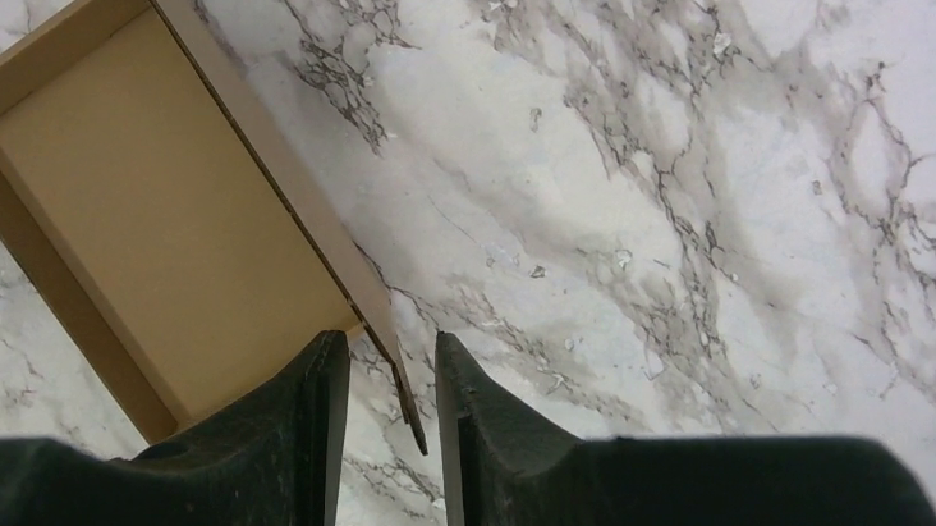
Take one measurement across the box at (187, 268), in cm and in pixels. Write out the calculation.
True size ≈ 14.0 cm
Endpoints: (78, 346), (312, 180)
Size in the image = √((312 − 78)² + (346 − 180)²) = 287 px
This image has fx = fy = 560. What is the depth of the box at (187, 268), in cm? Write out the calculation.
Depth = focal length × true size / size in the image = 560 × 14.0 / 287 = 27.3 cm
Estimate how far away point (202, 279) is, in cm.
28.9
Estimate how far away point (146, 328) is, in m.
0.29
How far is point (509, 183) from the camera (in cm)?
28.8
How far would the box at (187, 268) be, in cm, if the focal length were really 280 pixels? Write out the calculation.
Depth = focal length × true size / size in the image = 280 × 14.0 / 287 = 13.7 cm
